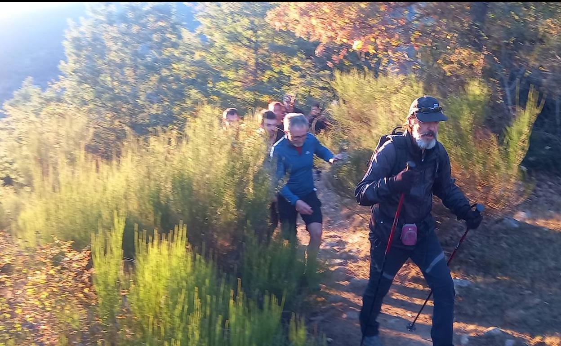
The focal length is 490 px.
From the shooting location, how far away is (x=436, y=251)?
11.6 ft

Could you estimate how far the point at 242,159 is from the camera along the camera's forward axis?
4781mm

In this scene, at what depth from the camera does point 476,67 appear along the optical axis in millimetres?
6488

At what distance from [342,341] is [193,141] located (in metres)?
2.39

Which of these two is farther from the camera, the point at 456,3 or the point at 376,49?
the point at 376,49

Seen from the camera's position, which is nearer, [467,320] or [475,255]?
[467,320]

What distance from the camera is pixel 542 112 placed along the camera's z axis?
7633 mm

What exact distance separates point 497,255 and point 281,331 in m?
3.19

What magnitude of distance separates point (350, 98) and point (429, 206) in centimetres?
440

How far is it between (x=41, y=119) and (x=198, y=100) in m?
3.59

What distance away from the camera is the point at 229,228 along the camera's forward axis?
4.63 meters

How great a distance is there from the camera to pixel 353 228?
695 cm

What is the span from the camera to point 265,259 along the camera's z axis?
4.21 m

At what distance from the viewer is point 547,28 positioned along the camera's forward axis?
235 inches

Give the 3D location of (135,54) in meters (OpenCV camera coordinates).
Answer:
(-5.45, -4.47, 18.48)

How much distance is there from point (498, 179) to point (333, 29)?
137 inches

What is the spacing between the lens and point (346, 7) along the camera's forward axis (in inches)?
276

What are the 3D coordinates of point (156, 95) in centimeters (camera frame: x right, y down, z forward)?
(-347, -216, 1371)

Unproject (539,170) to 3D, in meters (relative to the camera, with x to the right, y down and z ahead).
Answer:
(3.84, -0.03, 7.26)

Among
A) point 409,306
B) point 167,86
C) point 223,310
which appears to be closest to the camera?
point 223,310

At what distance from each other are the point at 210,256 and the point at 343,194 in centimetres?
271

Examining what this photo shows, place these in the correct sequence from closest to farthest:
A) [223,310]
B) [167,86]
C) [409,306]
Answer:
[223,310] < [409,306] < [167,86]

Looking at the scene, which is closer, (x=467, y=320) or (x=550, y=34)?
(x=467, y=320)
